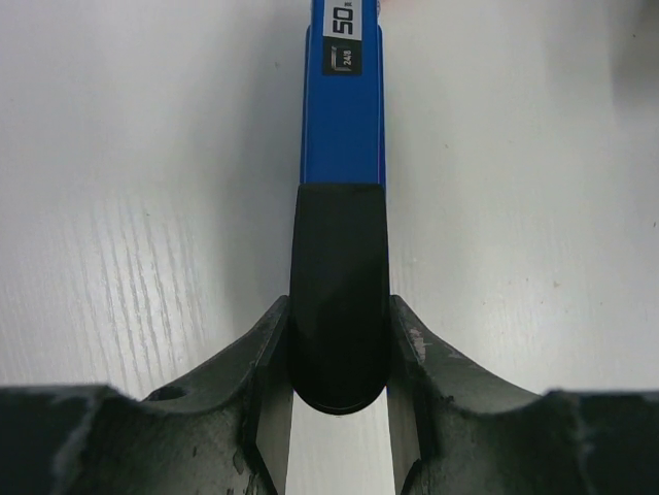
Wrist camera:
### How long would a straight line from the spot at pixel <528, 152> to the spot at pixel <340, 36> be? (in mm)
roughly 120 millimetres

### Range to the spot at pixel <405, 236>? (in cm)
Around 20.4 centimetres.

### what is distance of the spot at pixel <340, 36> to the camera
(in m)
Depth: 0.147 metres.

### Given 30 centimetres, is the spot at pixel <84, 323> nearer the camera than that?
yes

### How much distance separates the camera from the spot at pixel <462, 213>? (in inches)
8.3 inches or so.

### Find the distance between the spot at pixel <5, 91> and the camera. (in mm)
168 millimetres from the camera.

